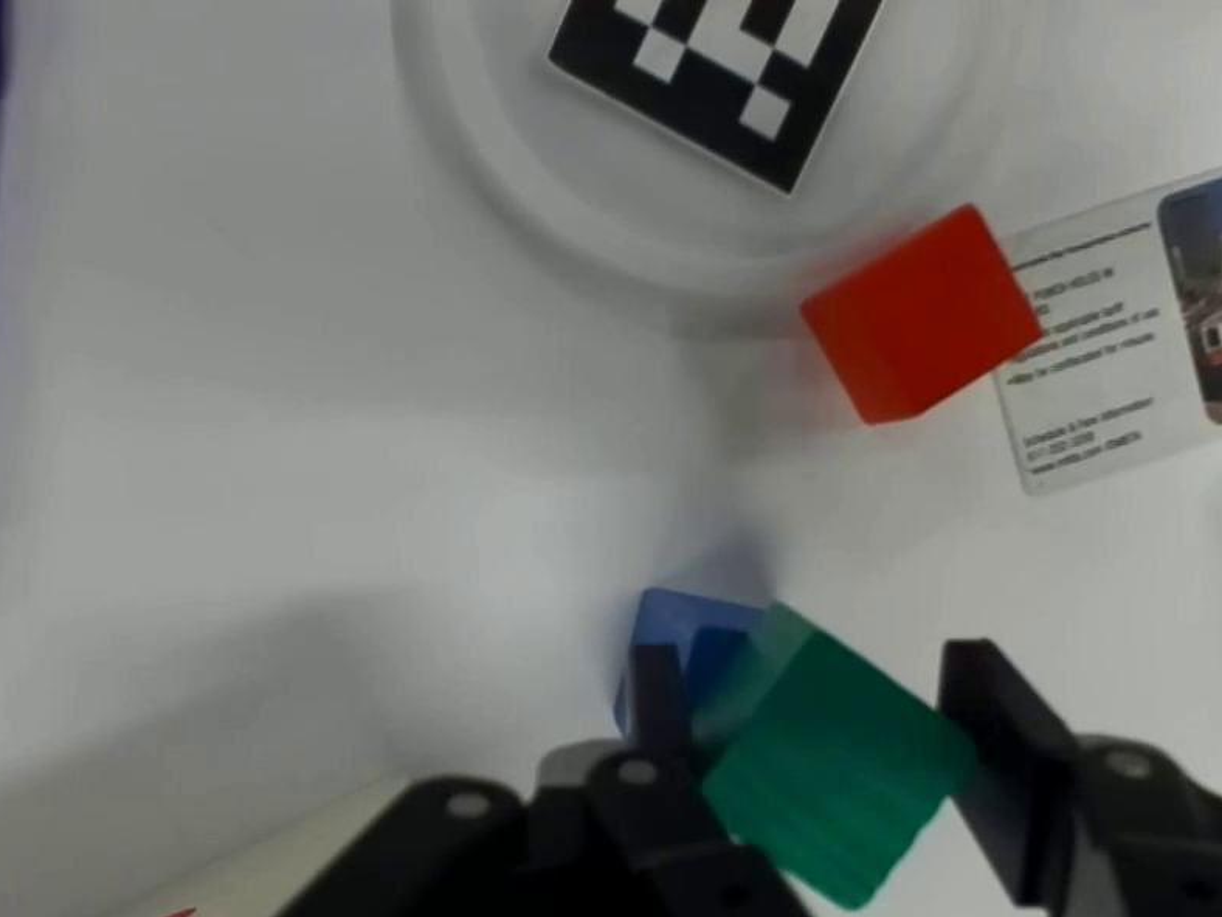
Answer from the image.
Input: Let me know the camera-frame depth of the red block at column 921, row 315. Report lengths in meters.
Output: 0.208 m, roughly.
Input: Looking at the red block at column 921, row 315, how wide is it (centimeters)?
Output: That'd be about 3.8 cm.
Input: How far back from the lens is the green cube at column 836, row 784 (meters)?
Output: Maybe 0.150 m.
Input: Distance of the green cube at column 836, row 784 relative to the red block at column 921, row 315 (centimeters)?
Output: Best guess: 9.8 cm.
